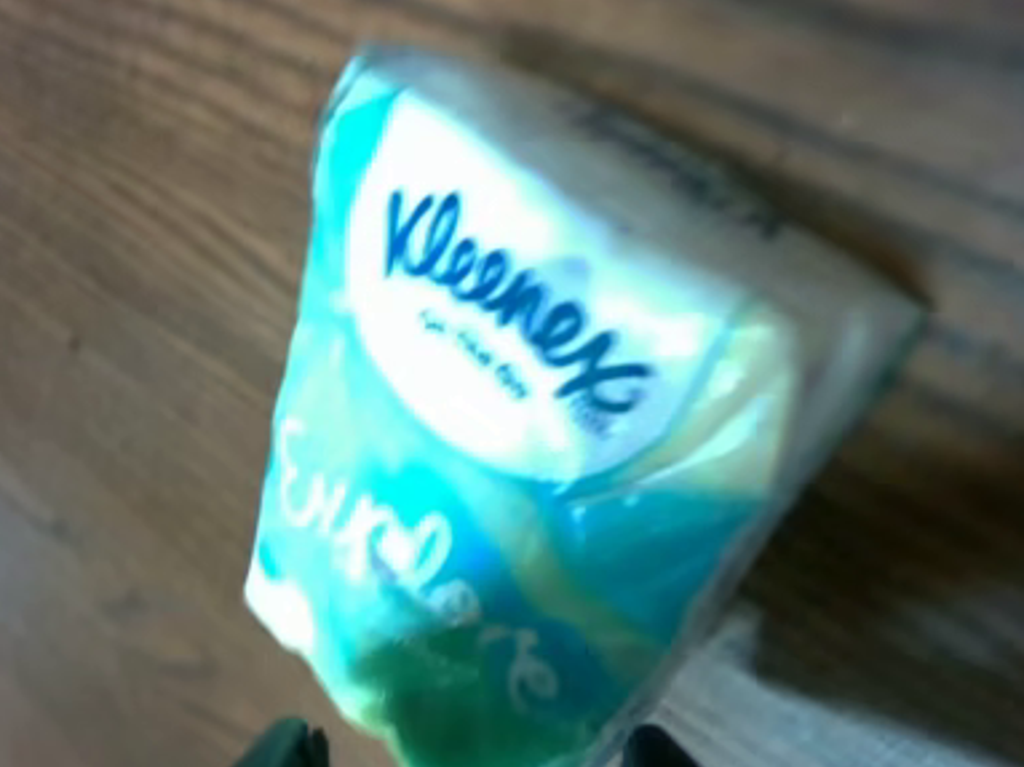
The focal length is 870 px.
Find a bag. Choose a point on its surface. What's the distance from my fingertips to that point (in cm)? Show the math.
Where the fingertips would meet: pixel (490, 766), depth: about 9.5 cm
Bag: pixel (592, 359), depth: about 6.8 cm
Ahead = object depth - fingertip depth = 6.8 - 9.5 = -2.7 cm
Right of the fingertips: about 0.8 cm
Down from the fingertips: about -4.2 cm
Total distance = sqrt(ahead^2 + right^2 + down^2) = sqrt((-2.7)^2 + 0.8^2 + (-4.2)^2) = 5.1 cm
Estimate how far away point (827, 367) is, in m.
0.066
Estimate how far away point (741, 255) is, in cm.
7.0
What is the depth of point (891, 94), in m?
0.075
